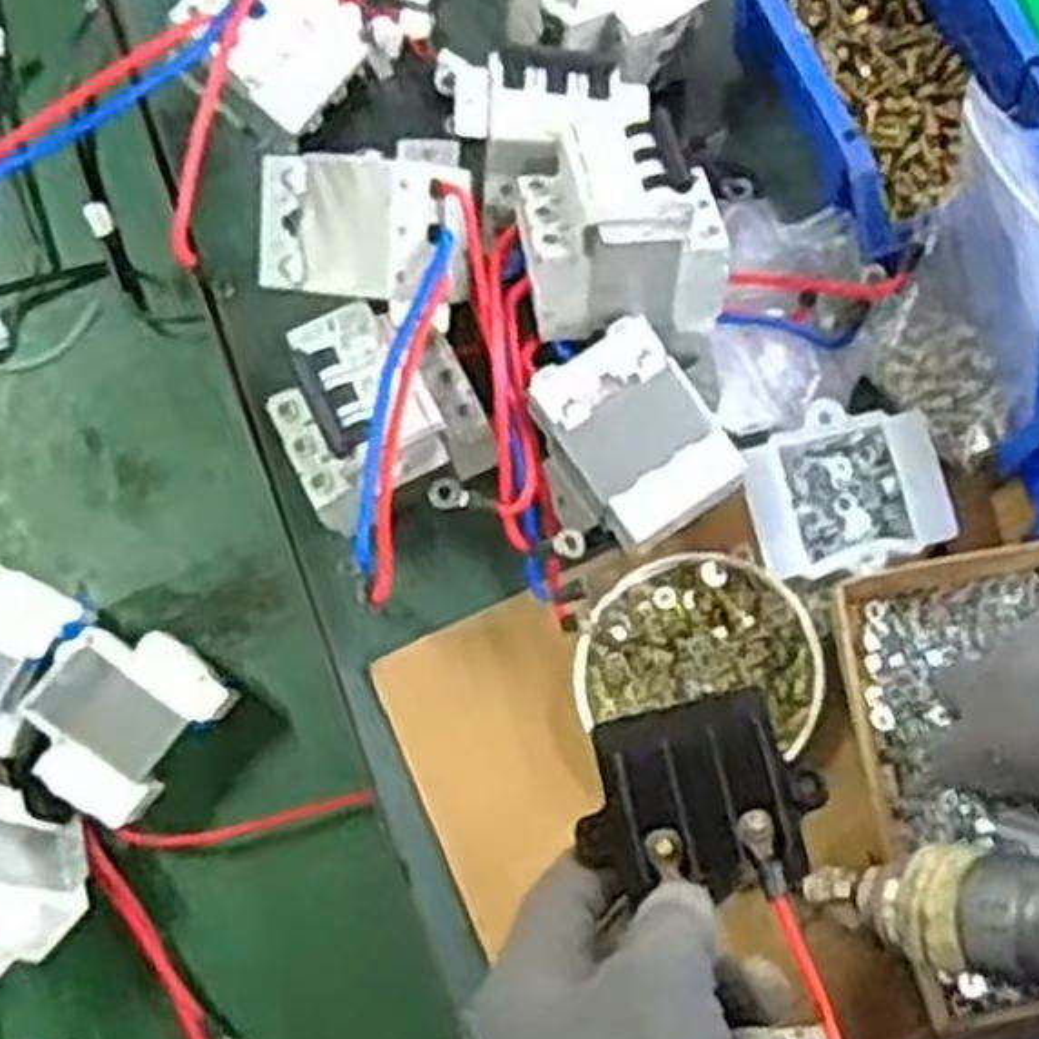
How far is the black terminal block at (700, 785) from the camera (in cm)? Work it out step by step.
Edge pixels: (602, 798), (826, 798)
Actual span ≈ 7.0 cm
Span in the image = 826 - 602 = 224 px
Focal length ≈ 1360 px
Distance = focal length × actual span / span in the image = 1360 × 7.0 / 224 = 42.5 cm
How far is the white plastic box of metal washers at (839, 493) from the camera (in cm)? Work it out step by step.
Edge pixels: (745, 496), (951, 496)
Actual span ≈ 8.5 cm
Span in the image = 951 - 745 = 206 px
Distance = focal length × actual span / span in the image = 1360 × 8.5 / 206 = 56.1 cm
